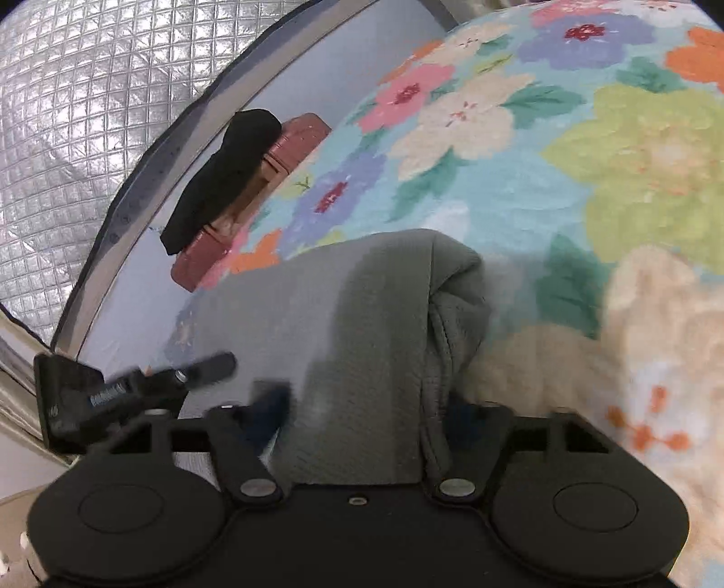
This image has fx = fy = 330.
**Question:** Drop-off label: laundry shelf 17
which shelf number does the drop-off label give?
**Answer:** shelf 17

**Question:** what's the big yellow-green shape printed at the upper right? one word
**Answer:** Flower

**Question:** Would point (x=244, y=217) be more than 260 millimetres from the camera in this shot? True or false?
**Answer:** true

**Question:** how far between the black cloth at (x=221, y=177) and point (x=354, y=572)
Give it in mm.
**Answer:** about 624 millimetres

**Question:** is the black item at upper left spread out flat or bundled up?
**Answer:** It's bundled up into a compact roll.

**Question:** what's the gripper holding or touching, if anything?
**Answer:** a grey cloth

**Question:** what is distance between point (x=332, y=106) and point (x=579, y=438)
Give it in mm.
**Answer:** about 993 millimetres

